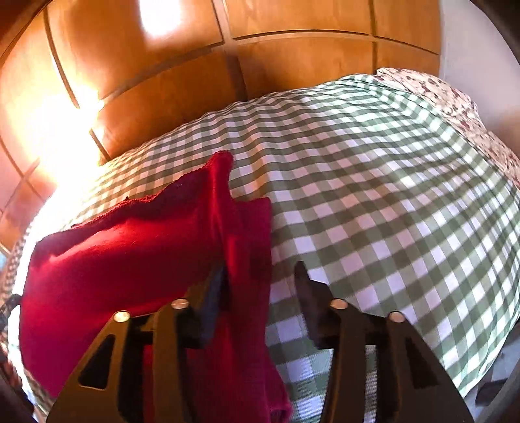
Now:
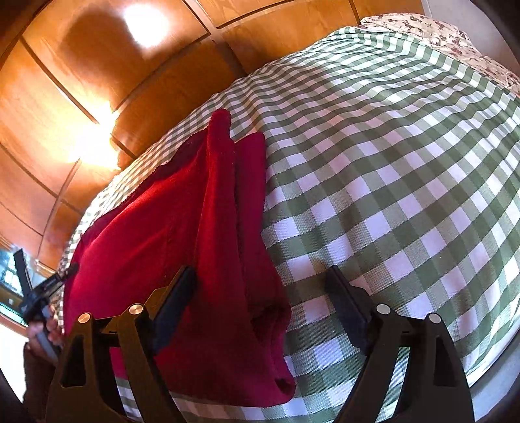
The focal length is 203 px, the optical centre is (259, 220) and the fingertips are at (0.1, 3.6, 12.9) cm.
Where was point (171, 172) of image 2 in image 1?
[156, 216]
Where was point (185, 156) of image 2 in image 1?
[176, 201]
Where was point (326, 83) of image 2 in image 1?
[340, 142]
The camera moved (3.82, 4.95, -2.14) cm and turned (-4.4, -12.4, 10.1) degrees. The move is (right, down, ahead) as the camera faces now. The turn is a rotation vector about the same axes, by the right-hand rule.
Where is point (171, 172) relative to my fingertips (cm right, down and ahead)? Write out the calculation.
Same point in image 1: (156, 216)
Lens distortion: too large to triangulate
Depth ≈ 22.1 cm
Right of the camera ≈ -10.6 cm
Down from the camera ≈ -5.7 cm
From the fingertips = (right, down, depth) - fingertips = (-10.6, -5.7, 22.1) - (0.1, 3.6, 12.9) = (-10.7, -9.3, 9.2) cm
If I closed now, would that point be between the fingertips? no
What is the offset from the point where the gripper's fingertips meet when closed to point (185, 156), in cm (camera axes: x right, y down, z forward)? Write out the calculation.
Same point in image 1: (176, 201)
Lens distortion: too large to triangulate
Depth ≈ 22.1 cm
Right of the camera ≈ -8.9 cm
Down from the camera ≈ -7.6 cm
From the fingertips = (right, down, depth) - fingertips = (-8.9, -7.6, 22.1) - (0.1, 3.6, 12.9) = (-9.0, -11.2, 9.2) cm
If I closed now, would that point be between the fingertips? no
